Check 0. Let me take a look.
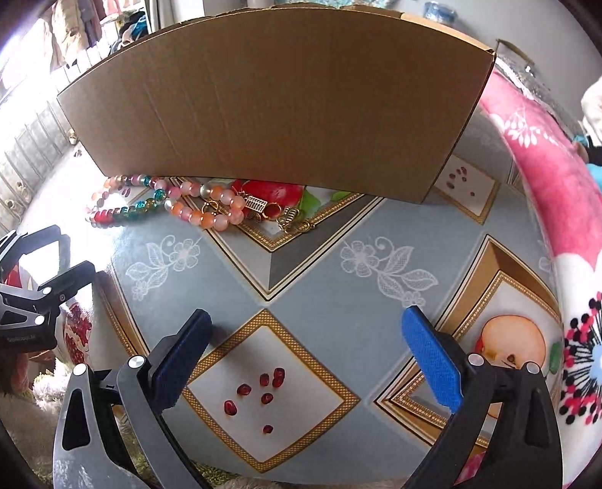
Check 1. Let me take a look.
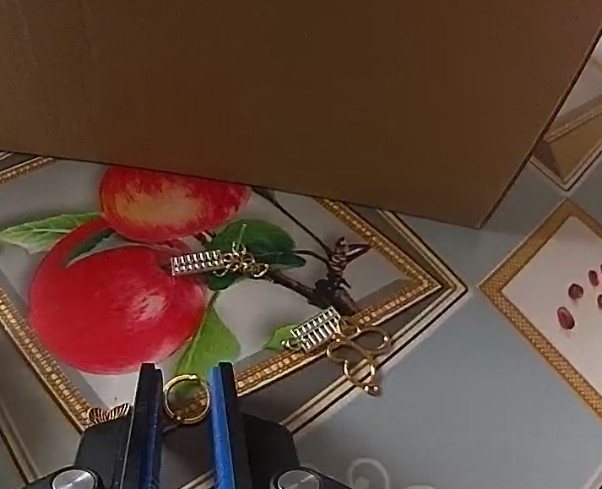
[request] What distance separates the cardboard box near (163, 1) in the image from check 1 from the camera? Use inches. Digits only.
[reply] 4.2
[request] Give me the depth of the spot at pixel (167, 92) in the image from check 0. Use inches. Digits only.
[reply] 3.7
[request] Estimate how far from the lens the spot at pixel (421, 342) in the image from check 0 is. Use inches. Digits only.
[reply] 3.6
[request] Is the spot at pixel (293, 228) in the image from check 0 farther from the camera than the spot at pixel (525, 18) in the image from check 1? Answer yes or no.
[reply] yes
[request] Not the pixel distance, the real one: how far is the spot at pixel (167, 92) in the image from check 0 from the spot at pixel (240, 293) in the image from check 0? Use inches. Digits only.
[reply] 4.9
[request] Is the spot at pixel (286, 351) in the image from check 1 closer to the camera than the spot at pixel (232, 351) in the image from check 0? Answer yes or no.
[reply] no
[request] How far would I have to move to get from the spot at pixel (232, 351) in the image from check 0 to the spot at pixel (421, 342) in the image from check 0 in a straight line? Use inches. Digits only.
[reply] 3.8
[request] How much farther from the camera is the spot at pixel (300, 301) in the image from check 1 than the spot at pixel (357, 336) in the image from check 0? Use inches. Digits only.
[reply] 1.1
